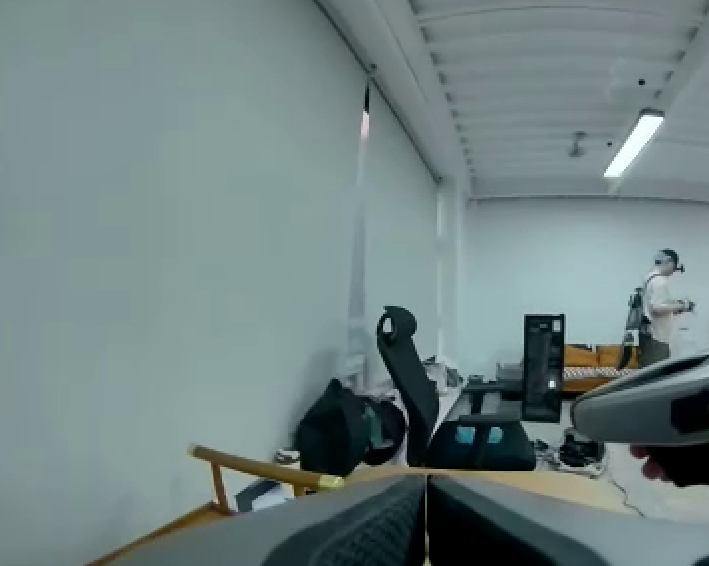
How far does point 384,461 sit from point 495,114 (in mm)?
2921

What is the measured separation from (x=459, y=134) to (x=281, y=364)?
2.877m

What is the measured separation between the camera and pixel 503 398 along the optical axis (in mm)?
3094

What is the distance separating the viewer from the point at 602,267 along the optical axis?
3012 millimetres

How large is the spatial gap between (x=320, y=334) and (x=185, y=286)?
68.0cm

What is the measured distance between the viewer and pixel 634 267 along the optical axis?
280.8cm

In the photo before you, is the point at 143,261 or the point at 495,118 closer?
the point at 143,261

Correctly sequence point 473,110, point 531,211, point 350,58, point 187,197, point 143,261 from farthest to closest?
point 531,211 > point 473,110 > point 350,58 > point 187,197 > point 143,261

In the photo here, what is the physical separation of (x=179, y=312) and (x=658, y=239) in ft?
15.701

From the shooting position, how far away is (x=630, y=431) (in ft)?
0.314

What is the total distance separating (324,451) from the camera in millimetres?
1070

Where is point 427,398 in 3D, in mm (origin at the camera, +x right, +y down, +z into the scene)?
(347, 563, 1355)

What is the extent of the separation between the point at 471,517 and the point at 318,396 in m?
1.338

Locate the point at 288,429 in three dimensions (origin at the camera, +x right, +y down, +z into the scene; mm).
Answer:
(-277, 573, 1115)

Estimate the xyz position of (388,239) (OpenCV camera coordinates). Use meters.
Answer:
(0.222, -0.298, 2.024)

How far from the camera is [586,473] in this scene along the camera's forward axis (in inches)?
49.18

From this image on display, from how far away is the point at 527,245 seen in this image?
3.503 m

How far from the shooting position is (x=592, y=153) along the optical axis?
2.585 m

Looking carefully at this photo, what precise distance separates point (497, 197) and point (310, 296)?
348.4cm

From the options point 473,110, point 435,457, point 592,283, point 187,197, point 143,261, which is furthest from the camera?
point 592,283

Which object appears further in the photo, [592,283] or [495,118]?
[592,283]

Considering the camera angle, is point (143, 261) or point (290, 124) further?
point (290, 124)

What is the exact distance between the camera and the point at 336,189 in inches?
58.97
